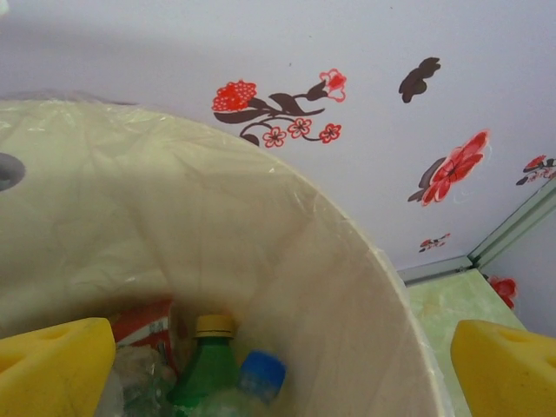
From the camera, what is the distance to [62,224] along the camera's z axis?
225 millimetres

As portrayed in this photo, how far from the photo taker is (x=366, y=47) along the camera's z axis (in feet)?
0.823

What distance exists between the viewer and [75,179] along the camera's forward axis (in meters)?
0.208

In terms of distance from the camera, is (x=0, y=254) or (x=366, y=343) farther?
(x=0, y=254)

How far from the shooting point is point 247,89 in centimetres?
24.1

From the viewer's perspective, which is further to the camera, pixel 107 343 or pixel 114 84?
pixel 114 84

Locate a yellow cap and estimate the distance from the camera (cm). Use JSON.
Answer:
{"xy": [215, 326], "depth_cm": 25.5}

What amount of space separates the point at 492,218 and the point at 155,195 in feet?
1.926

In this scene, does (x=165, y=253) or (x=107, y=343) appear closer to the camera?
(x=107, y=343)

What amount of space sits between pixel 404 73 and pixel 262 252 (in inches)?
7.47

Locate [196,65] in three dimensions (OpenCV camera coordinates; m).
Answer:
(-0.051, -0.090, 0.215)

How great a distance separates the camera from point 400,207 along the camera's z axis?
1.451 feet

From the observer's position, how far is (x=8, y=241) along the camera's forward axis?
21.1 centimetres

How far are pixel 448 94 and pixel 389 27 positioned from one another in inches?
4.43

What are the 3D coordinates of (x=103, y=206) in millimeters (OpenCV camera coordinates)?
(-117, -1, 229)

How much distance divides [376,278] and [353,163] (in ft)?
0.656

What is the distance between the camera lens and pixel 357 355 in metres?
0.166

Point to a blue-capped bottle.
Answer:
[258,375]

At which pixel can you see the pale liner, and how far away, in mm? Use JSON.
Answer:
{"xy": [261, 243], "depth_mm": 228}

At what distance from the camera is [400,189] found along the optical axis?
0.413 m
